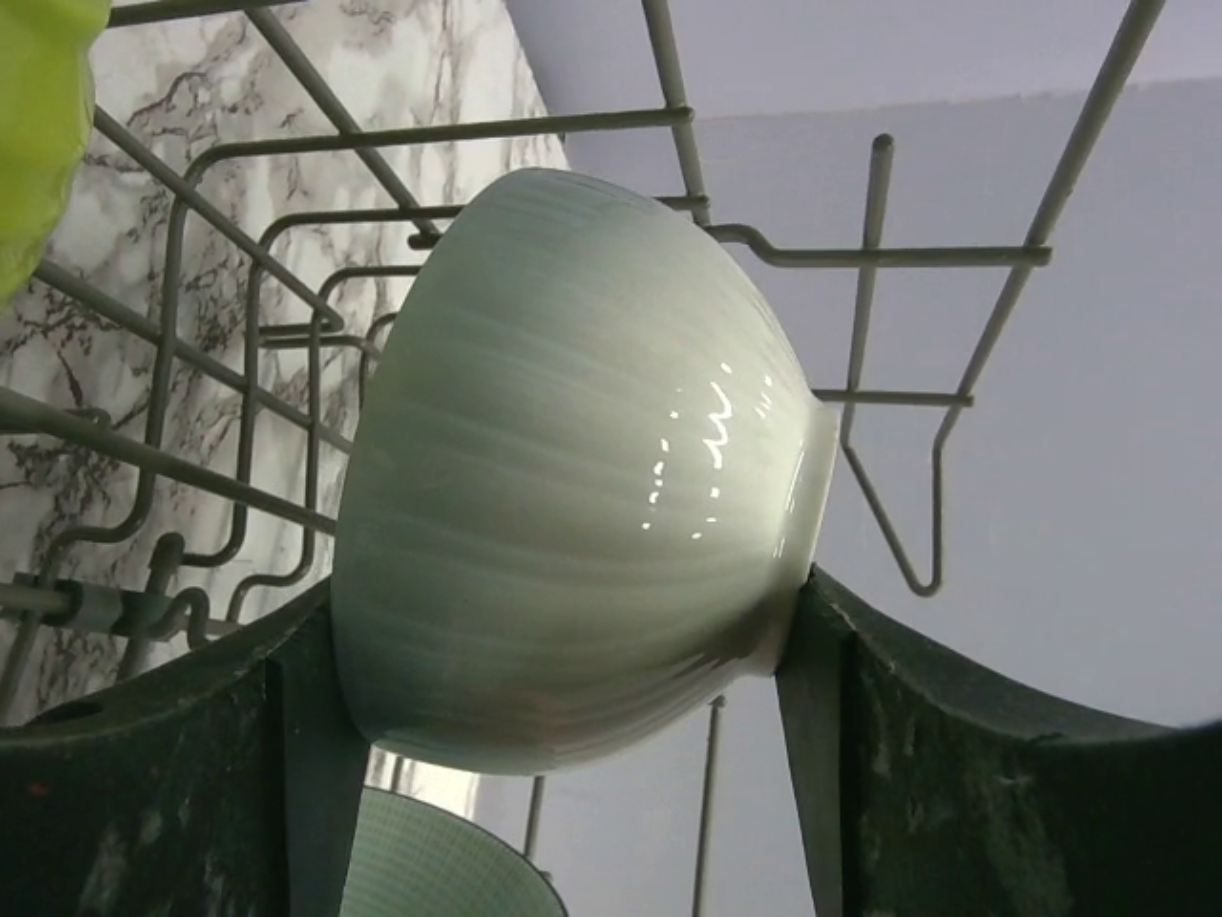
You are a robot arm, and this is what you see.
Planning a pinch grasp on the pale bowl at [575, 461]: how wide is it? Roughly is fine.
~7 cm
